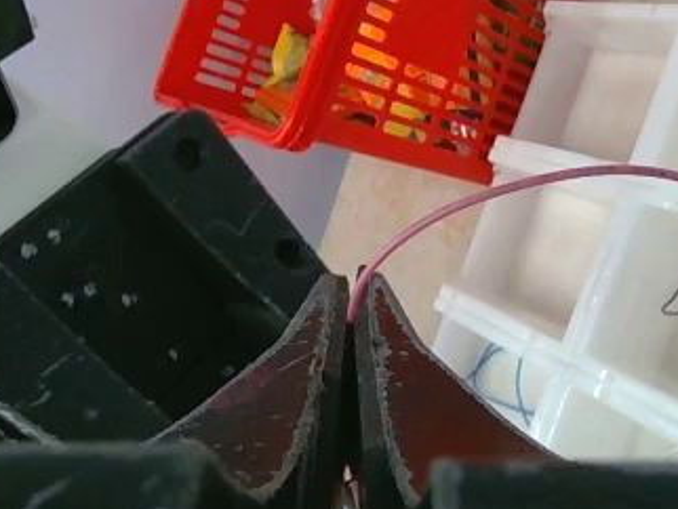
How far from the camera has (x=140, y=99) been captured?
2.868 feet

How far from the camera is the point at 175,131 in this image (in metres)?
0.183

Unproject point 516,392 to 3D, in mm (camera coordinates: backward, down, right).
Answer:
(-651, 107, 139)

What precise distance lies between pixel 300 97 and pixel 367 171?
362mm

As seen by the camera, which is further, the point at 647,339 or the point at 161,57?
the point at 161,57

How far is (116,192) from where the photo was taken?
7.33 inches

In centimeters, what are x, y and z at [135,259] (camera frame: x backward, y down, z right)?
(-18.7, 0.1, -4.5)

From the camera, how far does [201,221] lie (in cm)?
18.1

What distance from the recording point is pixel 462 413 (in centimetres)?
8.6

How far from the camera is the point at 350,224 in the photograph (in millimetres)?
913

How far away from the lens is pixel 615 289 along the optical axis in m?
0.509

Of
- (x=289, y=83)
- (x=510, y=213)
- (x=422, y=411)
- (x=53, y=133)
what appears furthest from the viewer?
(x=289, y=83)

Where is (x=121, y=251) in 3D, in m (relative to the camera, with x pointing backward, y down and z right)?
(-0.186, -0.001, -0.048)

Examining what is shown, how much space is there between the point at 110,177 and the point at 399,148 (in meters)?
0.456

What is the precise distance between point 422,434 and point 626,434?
1.680 ft

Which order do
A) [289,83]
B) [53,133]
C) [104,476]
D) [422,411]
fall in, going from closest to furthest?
[104,476]
[422,411]
[53,133]
[289,83]

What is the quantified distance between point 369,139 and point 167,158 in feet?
1.428

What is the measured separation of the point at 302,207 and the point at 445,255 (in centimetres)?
26.8

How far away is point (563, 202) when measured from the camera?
2.148 ft

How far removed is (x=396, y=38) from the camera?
1.944ft

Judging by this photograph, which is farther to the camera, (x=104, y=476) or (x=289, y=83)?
(x=289, y=83)

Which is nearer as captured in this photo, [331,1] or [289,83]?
[331,1]

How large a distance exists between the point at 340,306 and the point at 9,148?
10.4cm
